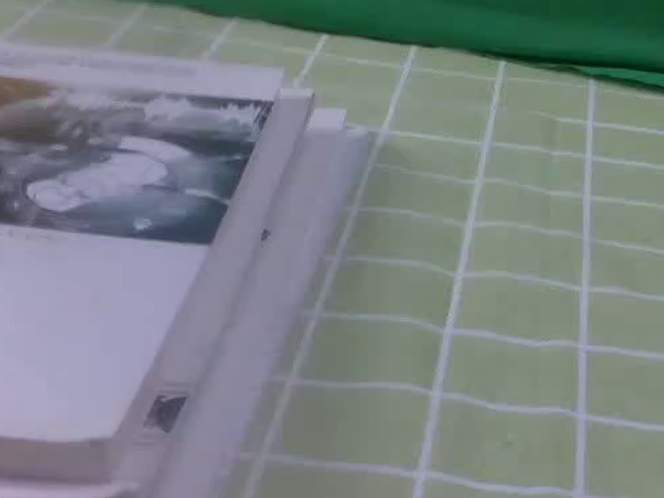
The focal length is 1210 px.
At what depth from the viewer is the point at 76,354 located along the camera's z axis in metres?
0.366

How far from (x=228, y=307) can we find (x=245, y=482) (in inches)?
2.88

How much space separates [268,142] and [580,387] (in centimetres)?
16.8

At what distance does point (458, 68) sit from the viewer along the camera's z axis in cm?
62.2

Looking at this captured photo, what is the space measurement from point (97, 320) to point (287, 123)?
15.2 cm

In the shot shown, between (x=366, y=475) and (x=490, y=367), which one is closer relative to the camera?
(x=366, y=475)

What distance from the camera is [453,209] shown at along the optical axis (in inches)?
19.40

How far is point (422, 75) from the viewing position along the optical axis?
61.2 centimetres

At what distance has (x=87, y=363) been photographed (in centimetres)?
36.2

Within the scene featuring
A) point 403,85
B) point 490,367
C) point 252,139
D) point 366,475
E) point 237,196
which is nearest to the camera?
point 366,475

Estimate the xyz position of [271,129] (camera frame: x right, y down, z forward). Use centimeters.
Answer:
(-2.4, -4.8, 50.1)

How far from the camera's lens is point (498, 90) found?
1.970ft

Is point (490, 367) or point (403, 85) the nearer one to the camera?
point (490, 367)

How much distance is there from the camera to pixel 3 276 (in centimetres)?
40.1

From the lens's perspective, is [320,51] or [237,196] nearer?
[237,196]

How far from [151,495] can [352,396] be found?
74 mm

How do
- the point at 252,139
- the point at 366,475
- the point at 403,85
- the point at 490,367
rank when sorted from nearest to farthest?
the point at 366,475
the point at 490,367
the point at 252,139
the point at 403,85

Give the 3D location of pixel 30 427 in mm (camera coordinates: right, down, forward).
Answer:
(-78, 47, 333)

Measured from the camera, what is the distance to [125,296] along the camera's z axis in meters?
0.393

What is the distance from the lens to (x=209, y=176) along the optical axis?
18.33 inches

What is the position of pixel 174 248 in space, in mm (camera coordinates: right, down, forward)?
(-52, 0, 421)

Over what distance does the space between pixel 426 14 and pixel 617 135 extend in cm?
13.8

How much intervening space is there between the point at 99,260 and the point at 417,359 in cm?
10.7
